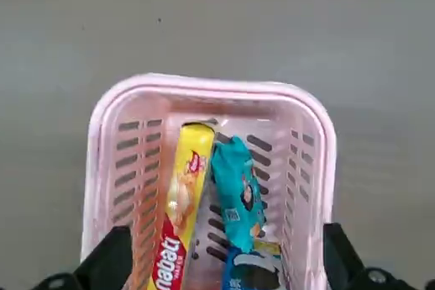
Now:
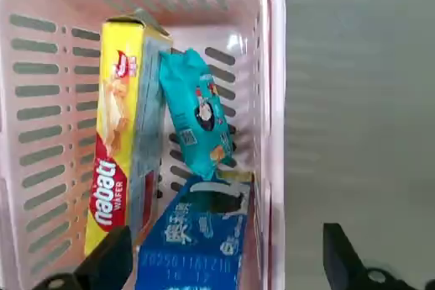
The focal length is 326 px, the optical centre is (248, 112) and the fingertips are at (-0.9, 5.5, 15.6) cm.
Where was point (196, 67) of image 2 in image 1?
[241, 154]
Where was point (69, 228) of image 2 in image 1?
out of view
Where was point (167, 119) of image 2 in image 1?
[210, 193]
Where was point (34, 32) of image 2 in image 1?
[128, 132]
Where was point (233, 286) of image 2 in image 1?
out of view
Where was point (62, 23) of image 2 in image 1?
[143, 119]
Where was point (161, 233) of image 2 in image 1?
out of view
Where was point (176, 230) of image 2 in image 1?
out of view
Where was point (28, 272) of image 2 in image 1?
out of view
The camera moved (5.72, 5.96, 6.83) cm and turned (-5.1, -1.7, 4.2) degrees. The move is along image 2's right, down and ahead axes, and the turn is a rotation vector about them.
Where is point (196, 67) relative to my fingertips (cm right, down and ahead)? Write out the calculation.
Match in image 1: (241, 154)
Lens distortion: small
With the camera's turn undone = (241, 154) rotated by (5.1, 1.7, -4.2) degrees = (253, 125)
Disparity in y = 125 - 67 = 58 px
Pixels from centre = 125 - 112 = 13 px
Depth = (focal length · move down - pixels from centre · move ahead) / disparity = (326 · 5.96 - 13 · 6.83) / 58 = (1942.96 - 88.79) / 58 = 1854.17 / 58 = 32.0 cm
Right of the camera = (x - centre x) · depth / focal length = (196 - 248) · 32.0 / 326 = -5.1 cm
Down from the camera = (y - centre y) · depth / focal length = (67 - 112) · 32.0 / 326 = -4.4 cm
Offset = (right, down, depth) - fingertips = (-5.1, -4.4, 32.0) - (-0.9, 5.5, 15.6) = (-4.2, -9.9, 16.4) cm
Between the fingers? no
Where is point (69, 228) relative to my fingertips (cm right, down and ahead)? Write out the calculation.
Match in image 1: out of view, so can't triangulate
Estimated depth ≈ 28.3 cm
Right of the camera ≈ -15.7 cm
Down from the camera ≈ 10.2 cm
Offset = (right, down, depth) - fingertips = (-15.7, 10.2, 28.3) - (-0.9, 5.5, 15.6) = (-14.8, 4.7, 12.7) cm
Between the fingers? no
